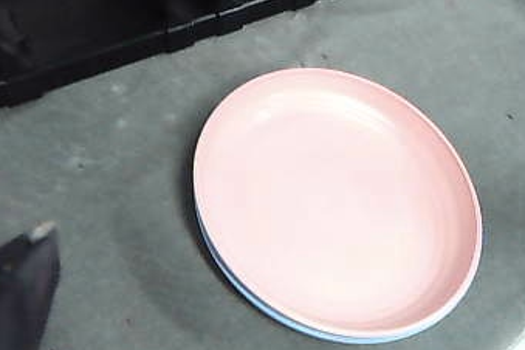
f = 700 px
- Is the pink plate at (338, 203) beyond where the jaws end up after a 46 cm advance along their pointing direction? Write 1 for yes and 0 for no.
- 0
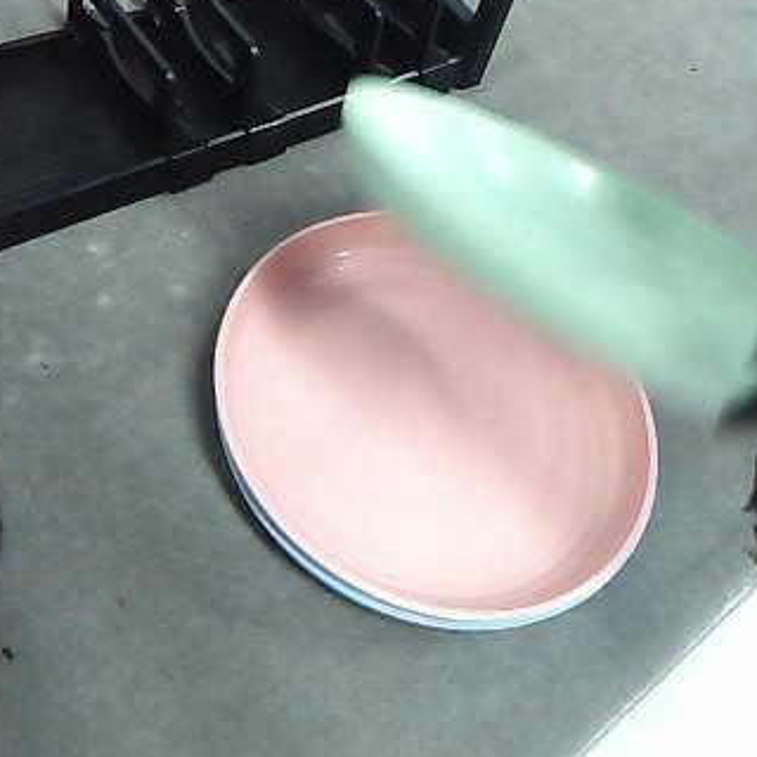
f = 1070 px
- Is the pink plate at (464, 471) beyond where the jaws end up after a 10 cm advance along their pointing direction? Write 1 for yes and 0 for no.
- 1
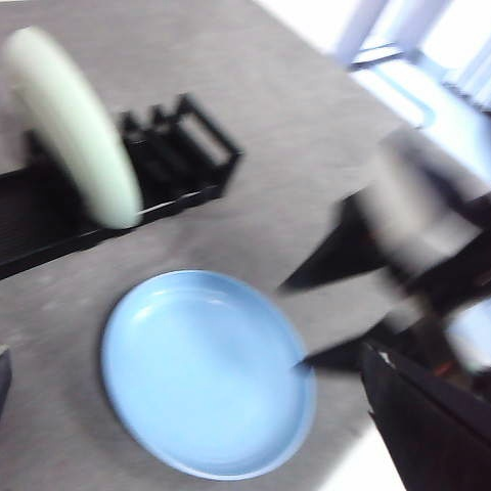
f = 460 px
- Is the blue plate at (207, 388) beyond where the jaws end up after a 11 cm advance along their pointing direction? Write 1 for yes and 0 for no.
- 1
